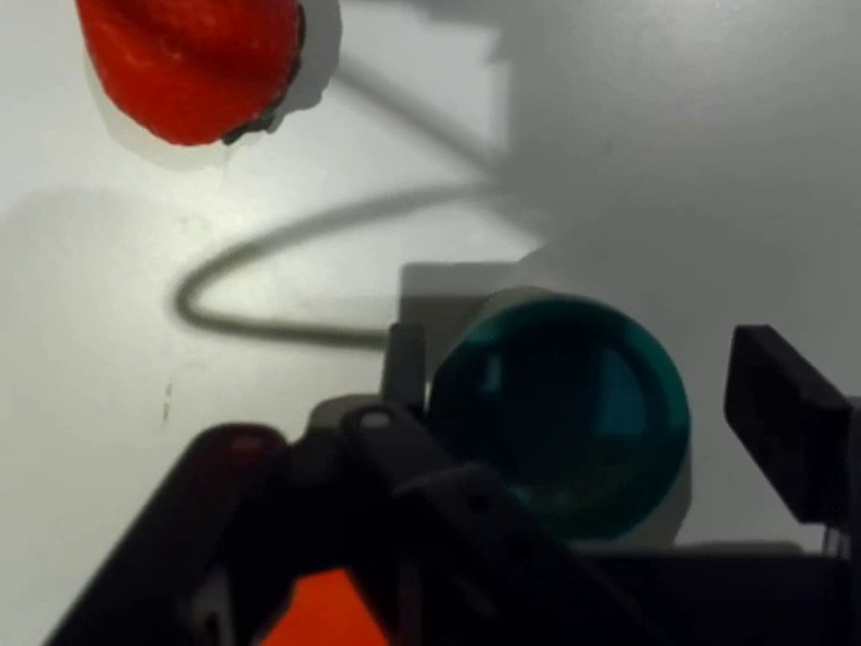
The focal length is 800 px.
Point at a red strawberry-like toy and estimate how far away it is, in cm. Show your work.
Position in the image: (186, 4)
Edges: (92, 62), (297, 0)
Apparent span = sqrt((297 - 92)^2 + (62 - 0)^2) = 214 px
True span ≈ 4.4 cm
Depth = focal length * true span / apparent span = 800 * 4.4 / 214 = 16.4 cm
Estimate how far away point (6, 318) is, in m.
0.208
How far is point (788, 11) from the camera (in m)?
0.197
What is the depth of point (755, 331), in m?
0.156
